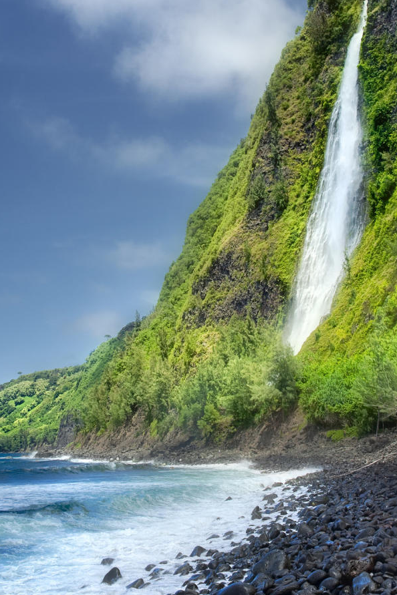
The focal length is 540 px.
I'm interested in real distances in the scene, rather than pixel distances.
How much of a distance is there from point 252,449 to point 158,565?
3448 centimetres

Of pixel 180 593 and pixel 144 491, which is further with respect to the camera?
pixel 144 491

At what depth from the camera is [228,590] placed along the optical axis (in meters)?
9.47

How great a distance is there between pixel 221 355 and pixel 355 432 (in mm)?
31268

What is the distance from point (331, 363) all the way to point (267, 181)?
130 feet

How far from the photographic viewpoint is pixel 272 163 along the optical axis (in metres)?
73.1

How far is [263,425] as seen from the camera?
155ft

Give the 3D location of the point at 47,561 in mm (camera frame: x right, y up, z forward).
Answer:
(-3958, -6825, 14808)

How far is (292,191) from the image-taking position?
6880 cm

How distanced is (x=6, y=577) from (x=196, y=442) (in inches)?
1882

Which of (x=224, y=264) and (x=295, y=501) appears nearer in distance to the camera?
(x=295, y=501)

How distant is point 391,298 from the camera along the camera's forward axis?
34.6 meters

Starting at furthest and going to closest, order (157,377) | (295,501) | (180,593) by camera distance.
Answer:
(157,377) > (295,501) > (180,593)

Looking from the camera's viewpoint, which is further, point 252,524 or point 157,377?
point 157,377

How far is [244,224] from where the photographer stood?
249 ft

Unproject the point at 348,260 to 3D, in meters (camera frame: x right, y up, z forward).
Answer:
(13.51, 3.41, 49.13)

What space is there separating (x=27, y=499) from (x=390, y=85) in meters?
44.2

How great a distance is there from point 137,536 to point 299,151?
61.2m

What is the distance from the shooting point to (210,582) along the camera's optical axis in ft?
35.7

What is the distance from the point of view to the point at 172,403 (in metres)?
70.1

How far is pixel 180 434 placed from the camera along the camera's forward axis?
6521cm

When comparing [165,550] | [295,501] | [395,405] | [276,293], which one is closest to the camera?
[165,550]

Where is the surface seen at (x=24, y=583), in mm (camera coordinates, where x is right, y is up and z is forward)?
(-3905, -6348, 12743)
